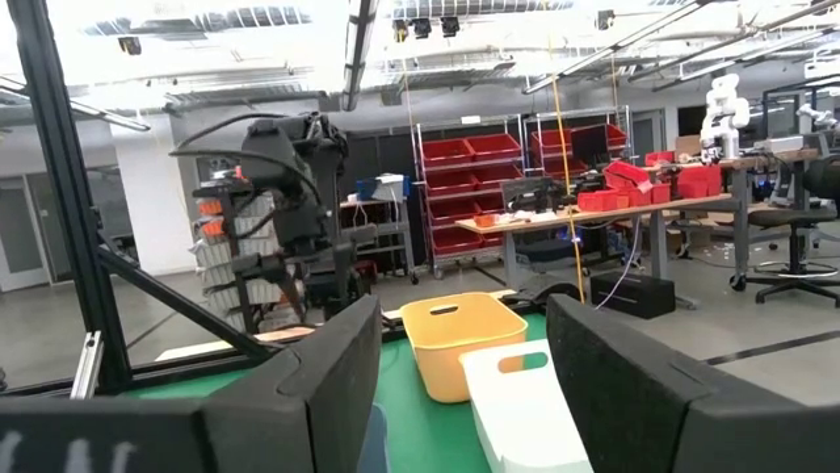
> whats the distance gripper tips -> the white bin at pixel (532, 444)
In millimetres, please.
340 mm
